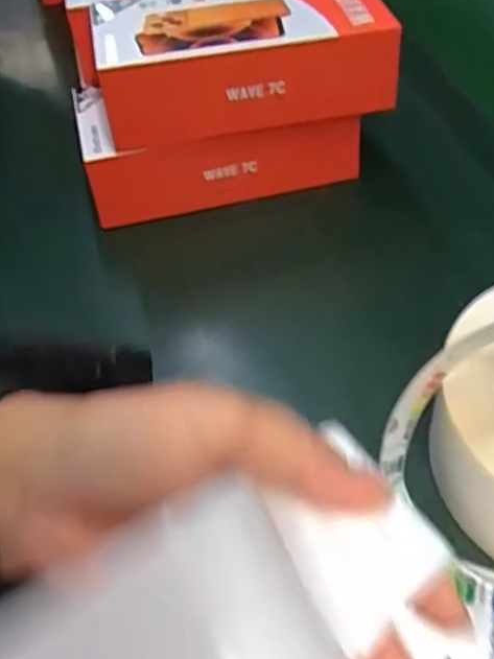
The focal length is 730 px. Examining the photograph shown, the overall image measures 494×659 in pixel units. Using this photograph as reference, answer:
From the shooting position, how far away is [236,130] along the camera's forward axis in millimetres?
452

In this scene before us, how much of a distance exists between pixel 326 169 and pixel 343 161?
0.50 inches

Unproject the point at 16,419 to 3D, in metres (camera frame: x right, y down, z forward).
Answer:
(-0.067, 0.026, 0.217)

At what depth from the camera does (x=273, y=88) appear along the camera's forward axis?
0.434m

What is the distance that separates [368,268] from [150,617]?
1.690 feet

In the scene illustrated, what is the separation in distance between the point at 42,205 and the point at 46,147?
94mm

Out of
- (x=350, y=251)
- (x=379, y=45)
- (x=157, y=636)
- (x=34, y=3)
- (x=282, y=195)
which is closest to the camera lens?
(x=157, y=636)

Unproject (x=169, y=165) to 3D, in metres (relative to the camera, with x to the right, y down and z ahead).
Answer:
(-0.049, -0.104, 0.462)

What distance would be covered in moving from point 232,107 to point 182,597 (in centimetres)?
35.9

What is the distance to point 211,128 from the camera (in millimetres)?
446

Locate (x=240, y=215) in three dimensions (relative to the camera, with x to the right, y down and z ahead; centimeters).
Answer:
(-0.4, -8.2, 52.4)

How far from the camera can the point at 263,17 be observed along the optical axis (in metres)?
0.442

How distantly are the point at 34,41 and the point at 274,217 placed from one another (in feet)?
1.385

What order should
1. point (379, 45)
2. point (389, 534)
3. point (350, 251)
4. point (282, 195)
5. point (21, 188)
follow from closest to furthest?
point (389, 534) → point (379, 45) → point (282, 195) → point (350, 251) → point (21, 188)

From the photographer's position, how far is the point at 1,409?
220 mm

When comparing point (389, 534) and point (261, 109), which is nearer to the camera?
point (389, 534)

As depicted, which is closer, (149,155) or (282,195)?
(149,155)

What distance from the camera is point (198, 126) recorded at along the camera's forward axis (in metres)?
0.441

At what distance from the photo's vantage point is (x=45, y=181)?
2.805 feet

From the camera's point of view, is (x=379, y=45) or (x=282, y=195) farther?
(x=282, y=195)

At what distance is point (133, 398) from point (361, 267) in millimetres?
435

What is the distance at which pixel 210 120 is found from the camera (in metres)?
0.441

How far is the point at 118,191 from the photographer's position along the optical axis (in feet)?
1.557
